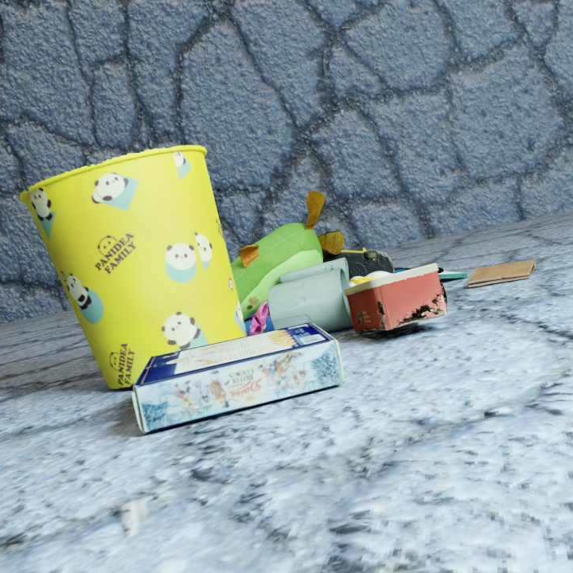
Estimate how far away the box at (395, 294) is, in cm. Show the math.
Edges: (350, 313), (443, 286)
Actual size ≈ 11.9 cm
Apparent size = sqrt((443 - 350)^2 + (313 - 286)^2) = 97 px
Focal length ≈ 730 px
Depth = focal length * actual size / apparent size = 730 * 11.9 / 97 = 89.6 cm
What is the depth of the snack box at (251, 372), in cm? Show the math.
Edges: (132, 400), (339, 348)
Actual size ≈ 21.1 cm
Apparent size = sqrt((339 - 132)^2 + (400 - 348)^2) = 213 px
Depth = focal length * actual size / apparent size = 730 * 21.1 / 213 = 72.3 cm
